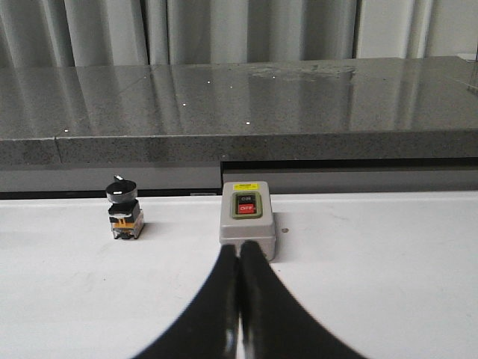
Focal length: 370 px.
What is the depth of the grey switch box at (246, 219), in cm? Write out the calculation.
True size ~ 5.7 cm
Opposite edges: (220, 218), (274, 221)
Size in the image = sqrt((274 - 220)**2 + (221 - 218)**2) = 54 px
Depth = focal length * true size / size in the image = 370 * 5.7 / 54 = 39.1 cm
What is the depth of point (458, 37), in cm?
100.7
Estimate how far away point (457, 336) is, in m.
0.306
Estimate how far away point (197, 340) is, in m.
0.065
